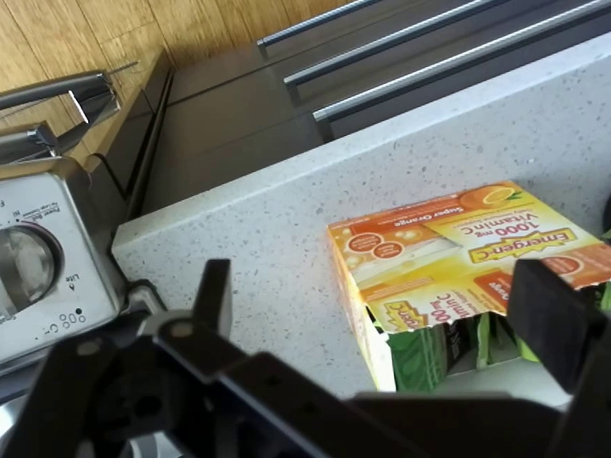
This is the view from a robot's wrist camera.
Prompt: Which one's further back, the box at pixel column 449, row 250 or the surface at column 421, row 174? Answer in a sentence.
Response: Checking the box at pixel column 449, row 250 against the surface at column 421, row 174, the farther from the camera turns out to be the surface at column 421, row 174.

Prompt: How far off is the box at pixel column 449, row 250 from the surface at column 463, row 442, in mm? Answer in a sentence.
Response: The surface at column 463, row 442 and the box at pixel column 449, row 250 sit about 244 millimeters from each other.

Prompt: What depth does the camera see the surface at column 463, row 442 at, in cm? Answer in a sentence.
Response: The depth of the surface at column 463, row 442 is 8.7 centimeters.

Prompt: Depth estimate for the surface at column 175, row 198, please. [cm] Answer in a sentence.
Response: The surface at column 175, row 198 appears at a camera distance of 44.8 centimeters.

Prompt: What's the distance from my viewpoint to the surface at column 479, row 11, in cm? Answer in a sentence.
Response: The estimated depth of the surface at column 479, row 11 from the camera is 58.5 centimeters.

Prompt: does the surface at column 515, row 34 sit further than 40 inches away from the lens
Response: no

